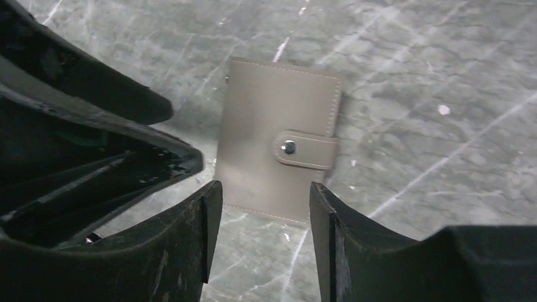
> Compute the distance from the fingertips to the card holder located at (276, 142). I need it in metres. Answer in JSON.
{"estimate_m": 0.051}
